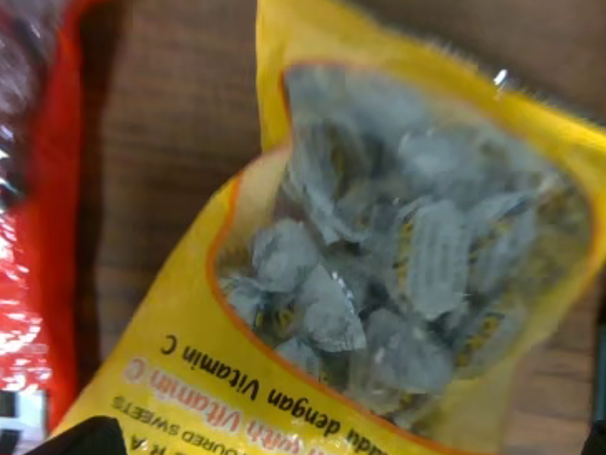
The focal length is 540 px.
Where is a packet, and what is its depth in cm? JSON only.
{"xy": [395, 251], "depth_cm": 11.9}
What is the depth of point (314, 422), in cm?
11.8
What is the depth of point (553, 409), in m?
0.164
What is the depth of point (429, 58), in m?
0.127
